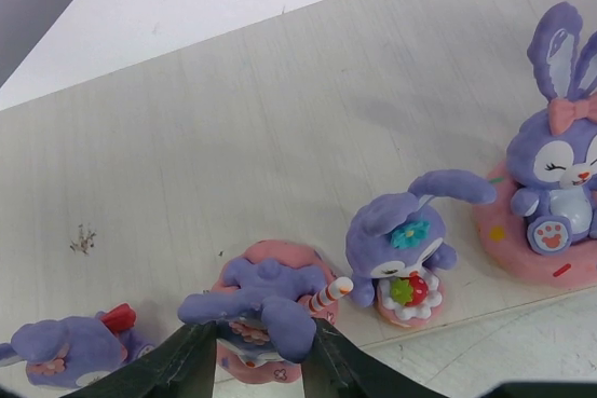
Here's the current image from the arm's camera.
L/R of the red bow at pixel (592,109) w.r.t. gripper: Right
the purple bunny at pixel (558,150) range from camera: 15cm
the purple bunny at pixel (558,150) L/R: Right
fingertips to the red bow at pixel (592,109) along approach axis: 5cm
